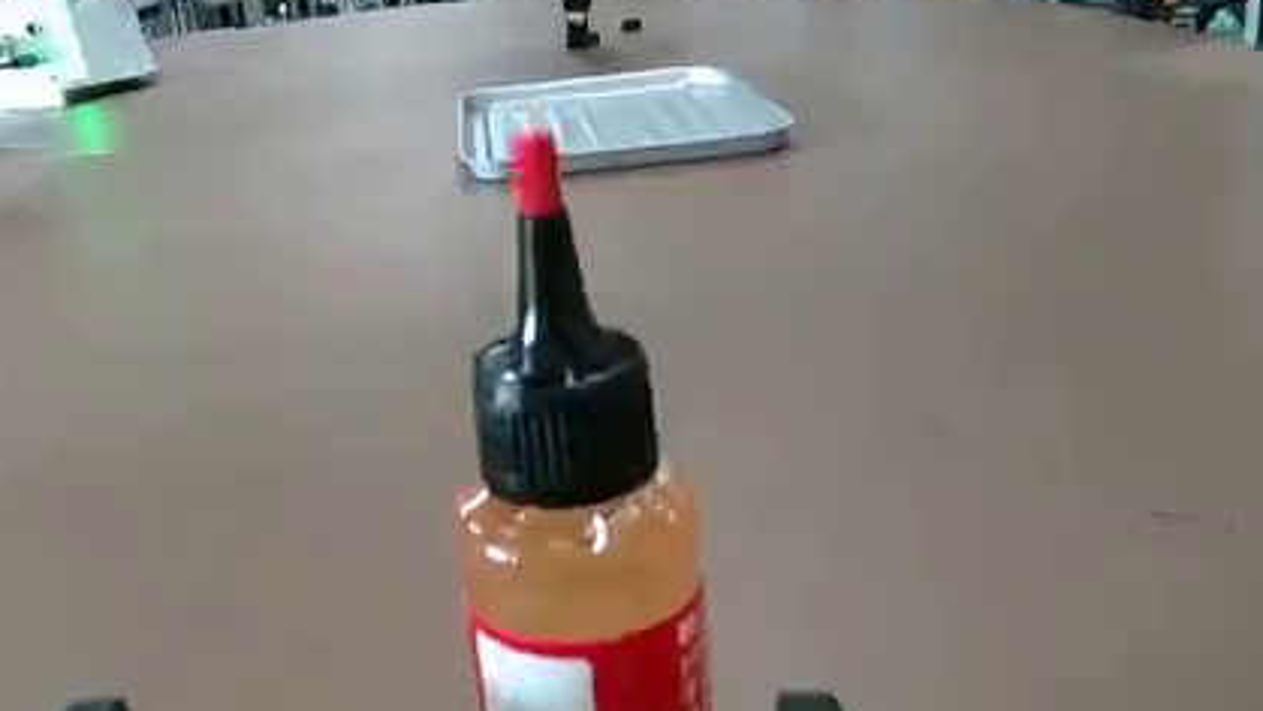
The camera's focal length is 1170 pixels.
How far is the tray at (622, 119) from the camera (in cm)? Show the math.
Real span ≈ 20.4 cm
Edges: (457, 139), (775, 103)
Span in pixels = √((775 − 457)² + (139 − 103)²) = 320 px
Distance = focal length × real span / span in pixels = 1170 × 20.4 / 320 = 74.6 cm
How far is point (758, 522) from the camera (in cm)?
29.9
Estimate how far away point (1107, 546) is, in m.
0.271
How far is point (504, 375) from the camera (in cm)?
13.8
